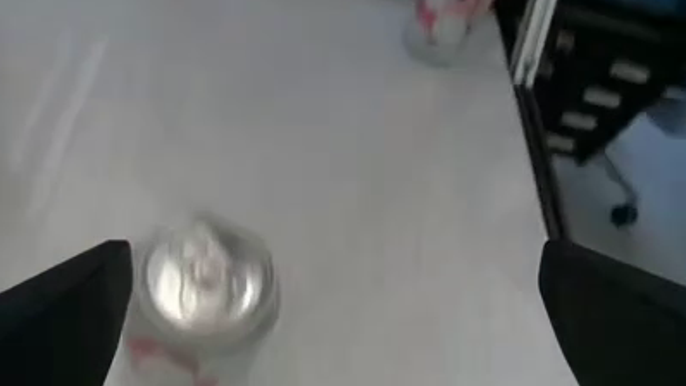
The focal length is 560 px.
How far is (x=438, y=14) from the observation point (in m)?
0.492

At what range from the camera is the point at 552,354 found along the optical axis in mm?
389

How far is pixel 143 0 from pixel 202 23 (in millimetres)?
55

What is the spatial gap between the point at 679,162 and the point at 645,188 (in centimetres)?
24.7

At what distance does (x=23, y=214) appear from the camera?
32.2 centimetres

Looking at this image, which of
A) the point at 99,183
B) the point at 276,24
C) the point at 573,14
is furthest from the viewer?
the point at 573,14

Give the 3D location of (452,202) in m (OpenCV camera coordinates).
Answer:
(0.081, 0.007, 0.437)

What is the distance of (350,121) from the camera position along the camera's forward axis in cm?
45.3

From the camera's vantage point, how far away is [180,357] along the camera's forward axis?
0.218 metres

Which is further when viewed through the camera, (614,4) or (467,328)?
(614,4)

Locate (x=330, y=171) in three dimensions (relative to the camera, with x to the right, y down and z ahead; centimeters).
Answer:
(-1.1, -1.6, 41.7)

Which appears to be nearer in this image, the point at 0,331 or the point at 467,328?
the point at 0,331

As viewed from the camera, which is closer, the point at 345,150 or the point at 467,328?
the point at 467,328

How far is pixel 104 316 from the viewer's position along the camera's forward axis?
9.1cm

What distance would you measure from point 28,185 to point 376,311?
0.774 feet

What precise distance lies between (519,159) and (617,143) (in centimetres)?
169.7

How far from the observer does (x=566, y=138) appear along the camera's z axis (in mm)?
756

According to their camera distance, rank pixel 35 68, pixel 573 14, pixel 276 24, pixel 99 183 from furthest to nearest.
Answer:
pixel 573 14, pixel 276 24, pixel 35 68, pixel 99 183

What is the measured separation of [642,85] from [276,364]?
0.572 metres

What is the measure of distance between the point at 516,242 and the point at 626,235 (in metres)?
1.499

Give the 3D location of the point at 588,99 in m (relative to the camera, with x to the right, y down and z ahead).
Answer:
(0.293, -0.114, 0.703)

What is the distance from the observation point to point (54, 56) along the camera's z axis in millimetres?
397

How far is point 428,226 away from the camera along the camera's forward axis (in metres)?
0.416
